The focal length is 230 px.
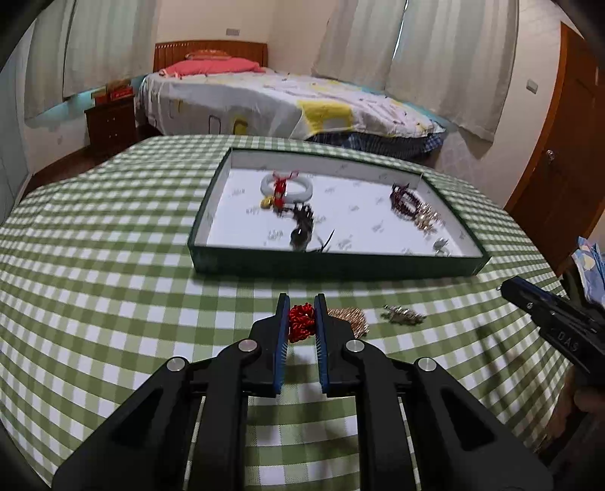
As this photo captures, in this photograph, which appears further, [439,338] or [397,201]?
[397,201]

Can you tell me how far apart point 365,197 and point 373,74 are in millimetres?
1772

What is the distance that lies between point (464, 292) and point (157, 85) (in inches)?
77.60

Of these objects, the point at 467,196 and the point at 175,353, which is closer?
the point at 175,353

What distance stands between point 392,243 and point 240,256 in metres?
0.176

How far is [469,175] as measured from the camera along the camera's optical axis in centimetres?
137.7

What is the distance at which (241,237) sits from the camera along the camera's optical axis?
0.227 m

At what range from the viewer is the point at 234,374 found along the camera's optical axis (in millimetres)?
63

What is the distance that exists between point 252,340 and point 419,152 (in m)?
1.542

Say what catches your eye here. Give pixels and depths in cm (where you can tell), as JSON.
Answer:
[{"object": "green tray", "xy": [333, 264], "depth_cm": 19.2}, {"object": "silver brooch", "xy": [403, 314], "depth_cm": 18.3}, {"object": "red knotted ornament", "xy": [301, 321], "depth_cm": 12.2}, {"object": "gold brooch", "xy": [350, 319]}, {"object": "green checked tablecloth", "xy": [114, 246], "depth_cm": 18.7}]

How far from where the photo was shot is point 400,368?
7.1 centimetres

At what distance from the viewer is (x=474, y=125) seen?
3.705 feet

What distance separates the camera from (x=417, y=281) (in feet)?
0.732

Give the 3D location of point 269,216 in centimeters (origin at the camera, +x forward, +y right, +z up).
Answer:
(25.8, -3.7, 3.0)

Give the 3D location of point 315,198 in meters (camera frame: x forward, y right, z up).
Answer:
(0.301, 0.017, 0.059)

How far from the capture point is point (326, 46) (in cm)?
156.4

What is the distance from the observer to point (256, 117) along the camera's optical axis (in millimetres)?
591

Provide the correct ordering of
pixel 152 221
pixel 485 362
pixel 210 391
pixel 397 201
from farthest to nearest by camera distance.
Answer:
1. pixel 397 201
2. pixel 152 221
3. pixel 485 362
4. pixel 210 391
